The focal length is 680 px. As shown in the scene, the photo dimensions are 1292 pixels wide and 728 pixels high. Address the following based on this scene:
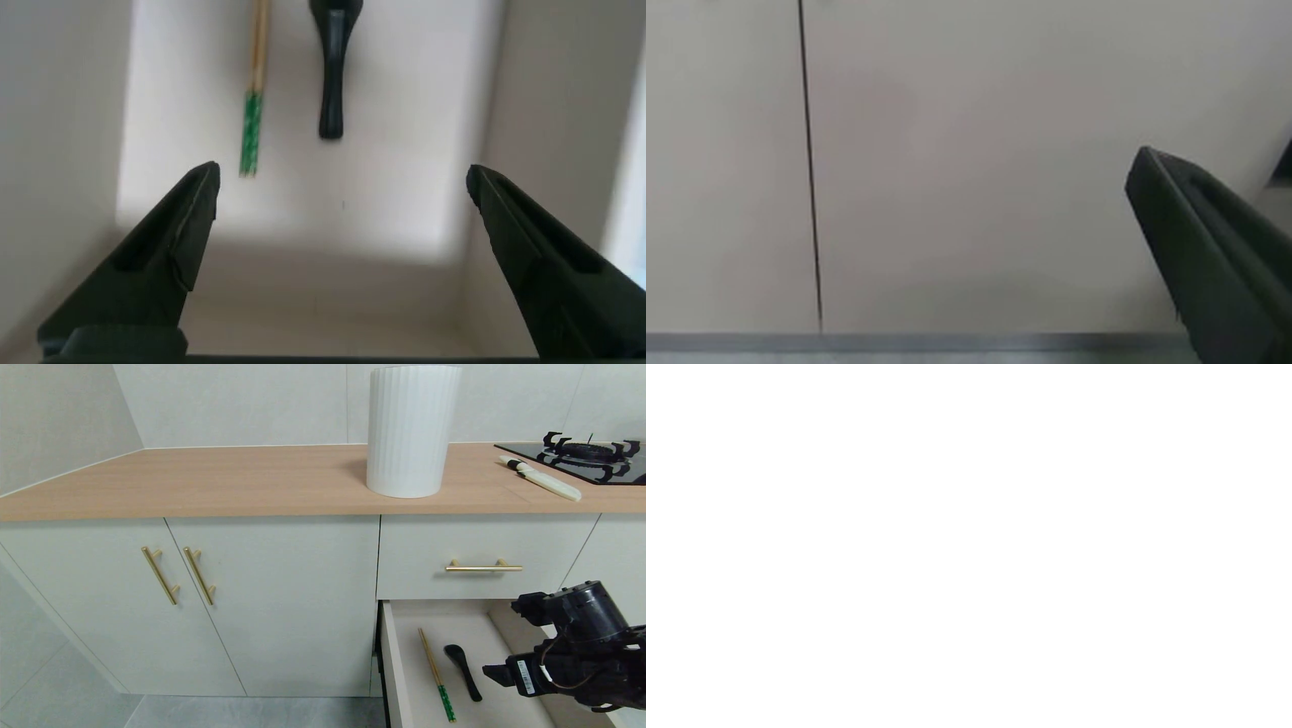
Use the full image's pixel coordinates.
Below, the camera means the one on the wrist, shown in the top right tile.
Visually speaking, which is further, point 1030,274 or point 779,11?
point 1030,274

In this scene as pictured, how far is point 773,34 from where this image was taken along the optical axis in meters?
0.506

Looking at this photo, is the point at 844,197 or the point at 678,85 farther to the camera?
the point at 844,197

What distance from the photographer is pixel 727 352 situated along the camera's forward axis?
86.5 centimetres

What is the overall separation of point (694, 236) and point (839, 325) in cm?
21.0

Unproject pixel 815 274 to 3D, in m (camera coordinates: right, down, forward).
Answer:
(-0.162, 0.097, 0.698)

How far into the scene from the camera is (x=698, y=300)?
2.311ft

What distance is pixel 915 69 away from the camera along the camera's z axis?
548mm

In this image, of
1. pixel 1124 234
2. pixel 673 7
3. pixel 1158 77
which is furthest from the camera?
pixel 1124 234

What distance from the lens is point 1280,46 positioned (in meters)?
0.584

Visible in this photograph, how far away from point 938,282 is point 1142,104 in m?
0.275

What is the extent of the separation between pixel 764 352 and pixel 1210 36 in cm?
63.9

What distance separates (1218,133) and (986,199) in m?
0.204

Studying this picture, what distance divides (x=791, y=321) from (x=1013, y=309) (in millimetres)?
249

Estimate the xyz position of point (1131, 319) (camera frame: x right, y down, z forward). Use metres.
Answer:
(0.178, 0.157, 0.817)

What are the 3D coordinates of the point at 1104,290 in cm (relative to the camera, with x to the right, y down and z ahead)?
(14.1, 11.8, 77.4)

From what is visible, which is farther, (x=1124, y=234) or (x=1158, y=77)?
(x=1124, y=234)

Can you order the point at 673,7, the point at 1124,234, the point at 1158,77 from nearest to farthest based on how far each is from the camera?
the point at 673,7, the point at 1158,77, the point at 1124,234

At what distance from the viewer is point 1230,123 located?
633mm

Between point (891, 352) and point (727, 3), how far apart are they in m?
0.561

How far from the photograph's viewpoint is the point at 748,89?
53.5 centimetres

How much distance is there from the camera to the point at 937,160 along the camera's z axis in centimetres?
61.5

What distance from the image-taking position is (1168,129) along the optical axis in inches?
24.70
